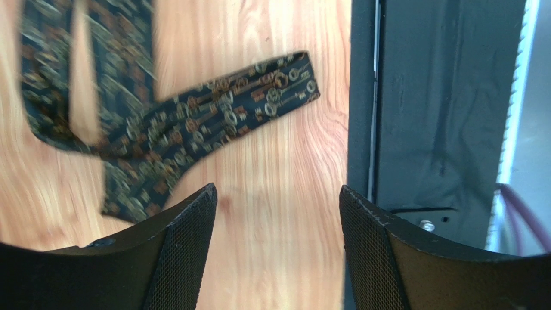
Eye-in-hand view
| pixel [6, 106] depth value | 23.2 cm |
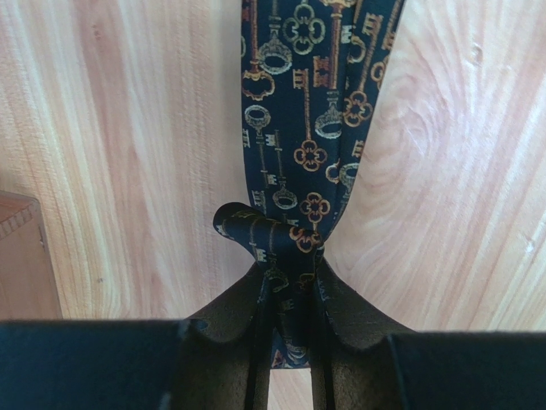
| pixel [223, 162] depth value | 14.0 cm |
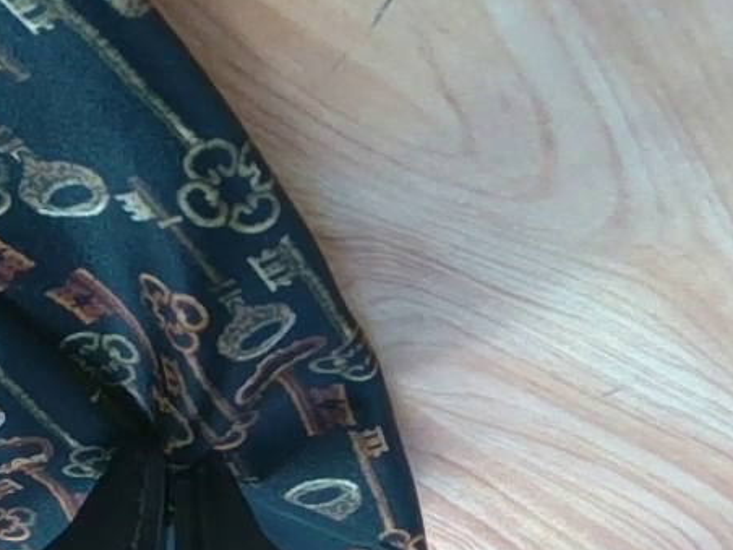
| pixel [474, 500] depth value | 17.5 cm |
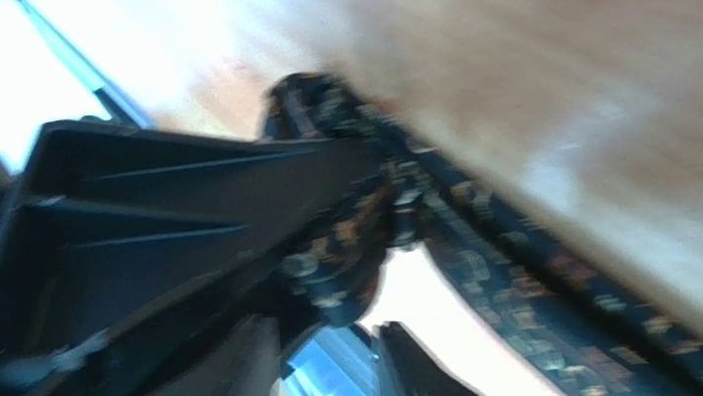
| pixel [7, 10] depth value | 72.8 cm |
